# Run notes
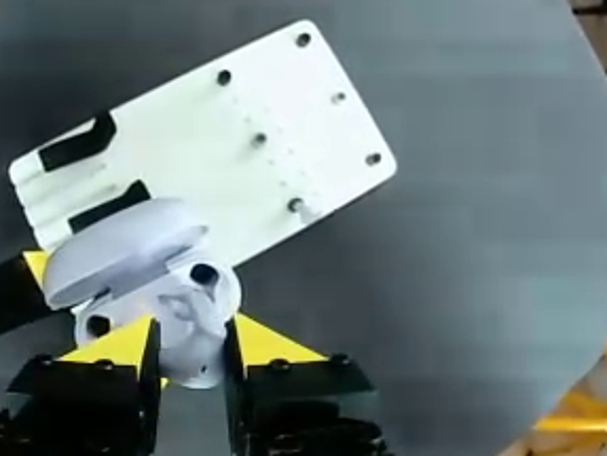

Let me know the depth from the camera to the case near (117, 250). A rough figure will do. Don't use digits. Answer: Eleven centimetres.
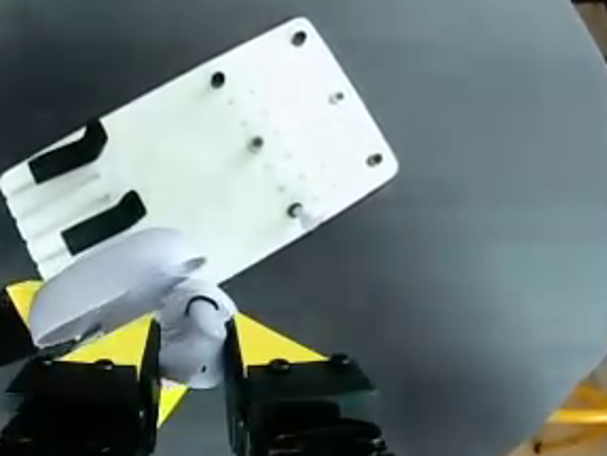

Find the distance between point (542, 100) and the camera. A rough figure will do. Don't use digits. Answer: Forty-three centimetres.
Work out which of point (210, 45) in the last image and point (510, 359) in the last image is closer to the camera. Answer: Point (210, 45) in the last image.
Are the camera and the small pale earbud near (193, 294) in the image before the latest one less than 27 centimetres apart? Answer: Yes.
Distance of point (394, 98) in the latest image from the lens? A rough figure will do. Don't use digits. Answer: Thirty-nine centimetres.
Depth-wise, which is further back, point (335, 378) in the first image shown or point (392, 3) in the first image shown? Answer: Point (392, 3) in the first image shown.
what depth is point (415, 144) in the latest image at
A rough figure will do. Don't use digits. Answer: Thirty-nine centimetres.
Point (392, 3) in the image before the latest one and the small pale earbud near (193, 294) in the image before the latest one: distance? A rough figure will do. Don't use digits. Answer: Forty centimetres.
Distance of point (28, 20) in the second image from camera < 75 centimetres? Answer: Yes.
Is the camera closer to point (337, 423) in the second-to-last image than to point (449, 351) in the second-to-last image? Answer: Yes.
